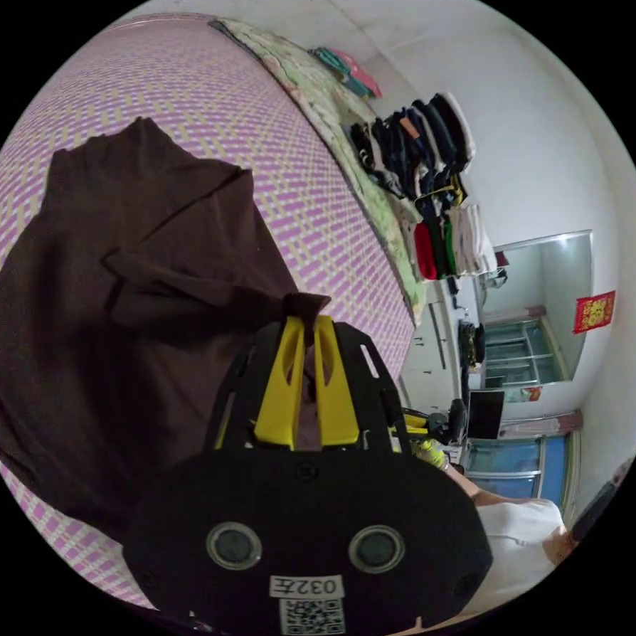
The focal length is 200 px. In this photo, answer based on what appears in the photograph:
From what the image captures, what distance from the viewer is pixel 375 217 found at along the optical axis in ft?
2.204

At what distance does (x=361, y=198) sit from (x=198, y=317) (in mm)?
686

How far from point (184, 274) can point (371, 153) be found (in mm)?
825

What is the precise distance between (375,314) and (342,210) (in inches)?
12.93

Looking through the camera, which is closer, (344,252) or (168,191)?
(168,191)

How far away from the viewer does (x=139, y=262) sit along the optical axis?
168 millimetres

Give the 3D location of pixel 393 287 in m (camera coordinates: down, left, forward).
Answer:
(-0.115, -0.284, 0.713)

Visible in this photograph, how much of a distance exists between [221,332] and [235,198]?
0.208 m

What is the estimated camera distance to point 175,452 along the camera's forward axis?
0.153m

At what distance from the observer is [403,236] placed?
0.770 m

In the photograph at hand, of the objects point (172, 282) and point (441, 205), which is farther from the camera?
point (441, 205)

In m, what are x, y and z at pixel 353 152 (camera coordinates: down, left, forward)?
(-0.666, -0.146, 0.635)

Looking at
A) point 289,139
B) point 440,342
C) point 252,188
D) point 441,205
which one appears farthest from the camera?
point 440,342

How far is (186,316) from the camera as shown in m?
0.206

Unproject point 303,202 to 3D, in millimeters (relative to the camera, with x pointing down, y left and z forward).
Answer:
(-272, 34, 426)

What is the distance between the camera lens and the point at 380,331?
0.576 meters

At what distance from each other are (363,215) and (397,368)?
556 millimetres

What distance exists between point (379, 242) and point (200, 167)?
63.5cm

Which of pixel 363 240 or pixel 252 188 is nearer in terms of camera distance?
pixel 252 188

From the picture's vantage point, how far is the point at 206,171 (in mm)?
240

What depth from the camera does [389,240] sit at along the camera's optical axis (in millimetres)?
707

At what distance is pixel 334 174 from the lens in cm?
57.7

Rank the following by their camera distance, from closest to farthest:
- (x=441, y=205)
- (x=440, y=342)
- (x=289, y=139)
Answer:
(x=289, y=139) → (x=441, y=205) → (x=440, y=342)
